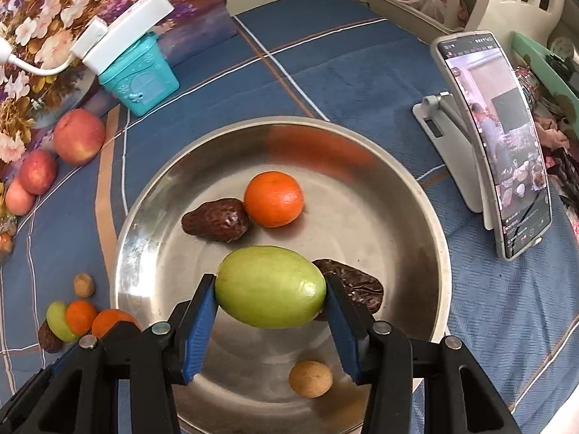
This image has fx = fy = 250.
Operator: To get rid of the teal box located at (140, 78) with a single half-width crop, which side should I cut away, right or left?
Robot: Left.
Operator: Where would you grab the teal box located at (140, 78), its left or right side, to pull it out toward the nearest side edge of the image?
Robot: Left.
